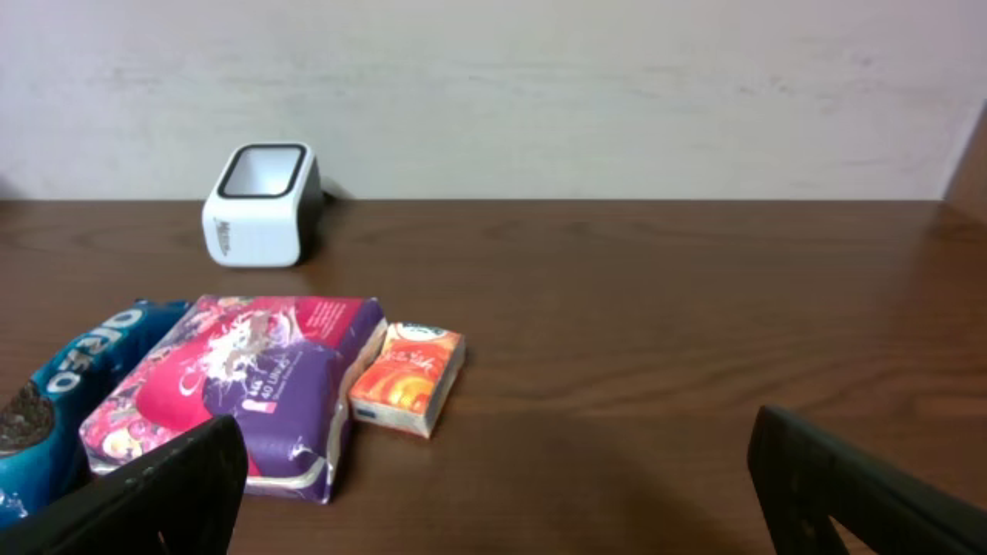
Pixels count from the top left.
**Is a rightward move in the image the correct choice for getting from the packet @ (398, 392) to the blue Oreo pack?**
no

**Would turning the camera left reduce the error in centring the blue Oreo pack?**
yes

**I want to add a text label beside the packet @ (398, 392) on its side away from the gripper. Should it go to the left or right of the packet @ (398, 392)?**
left

